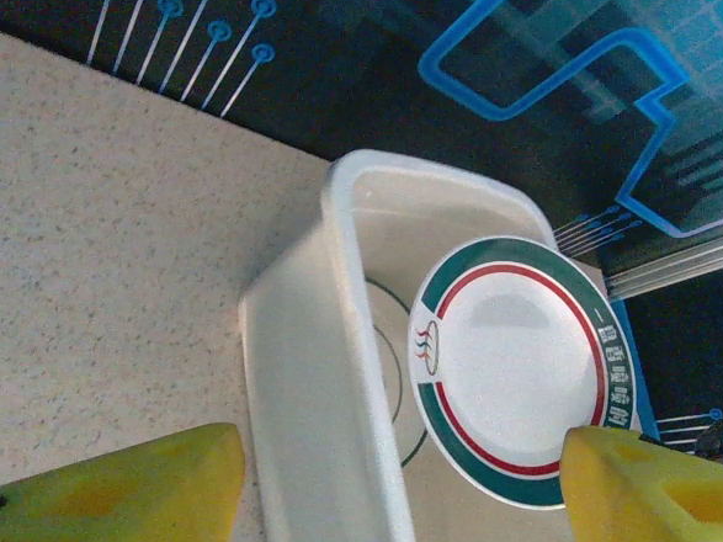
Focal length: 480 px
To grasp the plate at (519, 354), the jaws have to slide right.
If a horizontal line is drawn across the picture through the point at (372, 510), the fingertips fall above it.
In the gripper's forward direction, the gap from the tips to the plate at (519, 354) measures 20.9 centimeters.
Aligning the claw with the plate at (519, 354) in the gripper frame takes 8.3 centimeters to the right and 12.9 centimeters down.
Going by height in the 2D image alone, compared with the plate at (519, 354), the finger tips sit lower.
